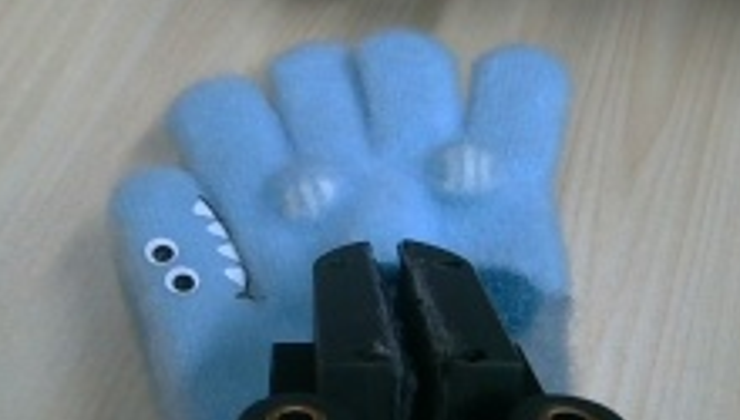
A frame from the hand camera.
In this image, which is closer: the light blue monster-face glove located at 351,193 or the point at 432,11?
The light blue monster-face glove located at 351,193.
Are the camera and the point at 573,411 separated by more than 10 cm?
Nope.
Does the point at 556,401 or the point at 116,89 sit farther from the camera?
The point at 116,89.
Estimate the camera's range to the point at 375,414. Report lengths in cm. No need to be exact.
Approx. 8 cm.
